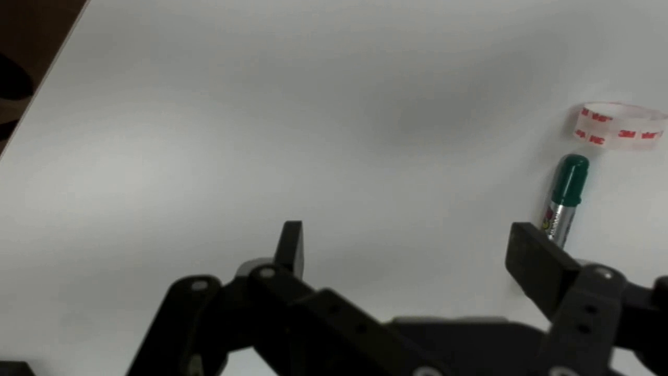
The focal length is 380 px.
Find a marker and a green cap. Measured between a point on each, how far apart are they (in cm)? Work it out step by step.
Marker: at (560, 213), depth: about 27.3 cm
Green cap: at (571, 176), depth: about 26.2 cm
Difference across the image: about 2.6 cm
Depth difference = 27.3 - 26.2 = 1.1 cm
Total distance = sqrt(difference across the image^2 + depth difference^2) = sqrt(2.6^2 + 1.1^2) = 2.8 cm
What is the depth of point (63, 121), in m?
0.306
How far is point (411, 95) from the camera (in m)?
0.269
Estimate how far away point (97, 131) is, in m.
0.307
